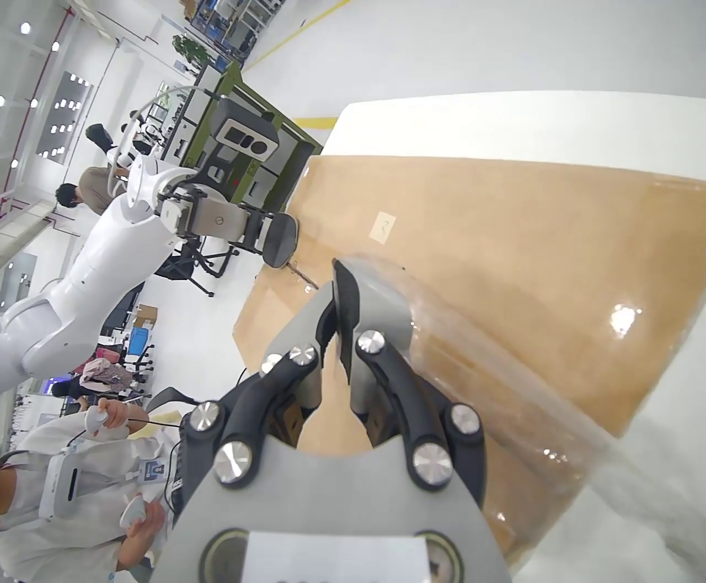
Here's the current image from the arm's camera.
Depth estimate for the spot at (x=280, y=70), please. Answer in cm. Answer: 325.2 centimeters.
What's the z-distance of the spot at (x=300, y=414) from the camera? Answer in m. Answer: 0.086 meters.
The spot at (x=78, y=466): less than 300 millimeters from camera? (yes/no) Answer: No.
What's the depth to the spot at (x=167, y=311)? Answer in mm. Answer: 3636 millimeters.
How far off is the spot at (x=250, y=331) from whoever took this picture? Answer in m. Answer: 0.304 meters.
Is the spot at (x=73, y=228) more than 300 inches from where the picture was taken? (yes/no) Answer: No.
